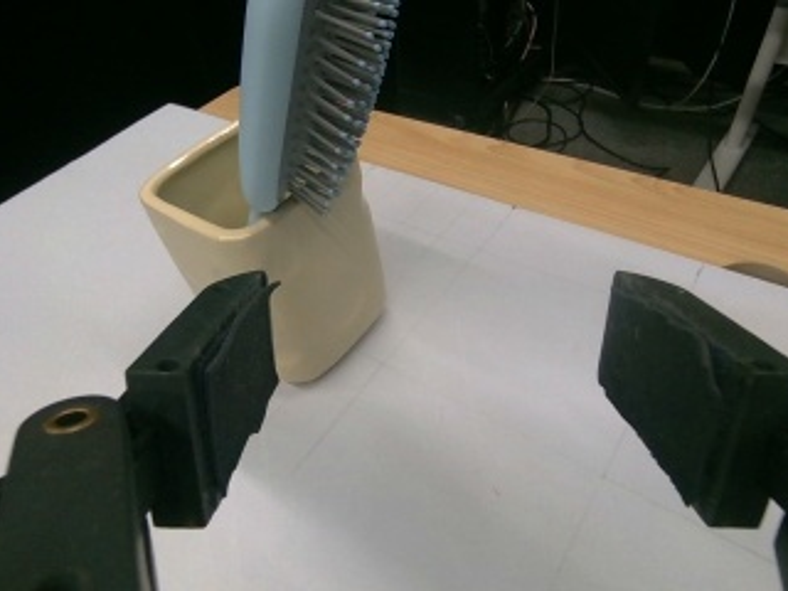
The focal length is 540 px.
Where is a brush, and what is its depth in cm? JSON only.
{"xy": [318, 43], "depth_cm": 15.5}
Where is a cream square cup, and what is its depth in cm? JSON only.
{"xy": [313, 252], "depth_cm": 23.1}
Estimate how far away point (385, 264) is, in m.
0.341
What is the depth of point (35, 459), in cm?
6.1
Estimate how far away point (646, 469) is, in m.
0.229
